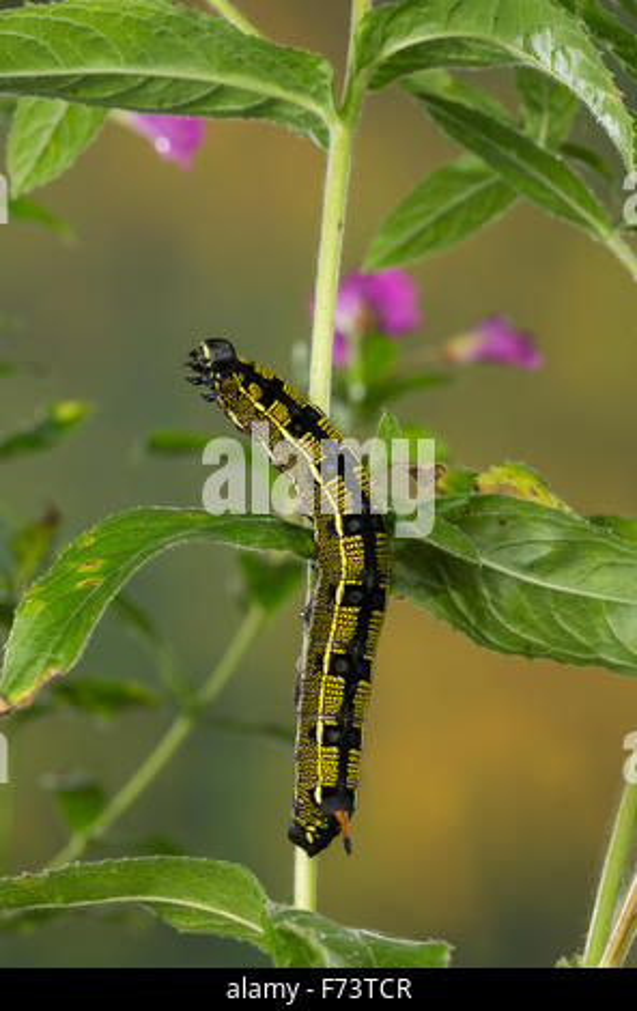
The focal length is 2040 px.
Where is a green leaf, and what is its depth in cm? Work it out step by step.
Pixel: (515, 160)
Endpoints: (409, 80), (612, 231)
Size in pixels = √((612 - 409)² + (231 - 80)²) = 253 px
Actual size ≈ 3.8 cm
Distance from the camera = focal length × actual size / size in pixels = 2040 × 3.8 / 253 = 30.6 cm
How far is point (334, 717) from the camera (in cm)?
27.8
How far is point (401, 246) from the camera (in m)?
0.346
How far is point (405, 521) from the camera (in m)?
0.273
